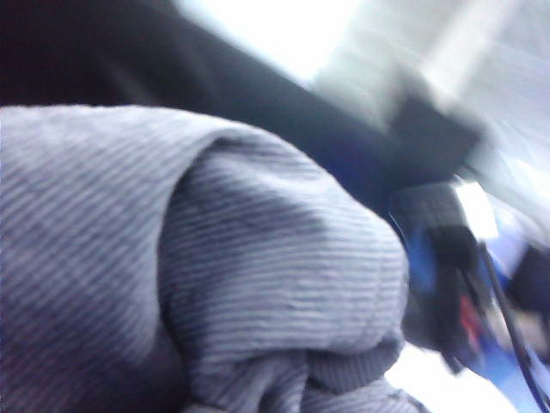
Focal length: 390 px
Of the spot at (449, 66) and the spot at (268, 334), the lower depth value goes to the spot at (268, 334).
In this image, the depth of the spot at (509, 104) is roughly 85.4 cm.
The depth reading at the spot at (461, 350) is 28.2 cm.
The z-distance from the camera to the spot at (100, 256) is 7.8 cm.
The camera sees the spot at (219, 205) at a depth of 9.1 cm.
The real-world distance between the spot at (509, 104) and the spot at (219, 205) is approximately 94.4 cm.
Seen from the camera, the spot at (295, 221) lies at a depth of 9.0 cm.
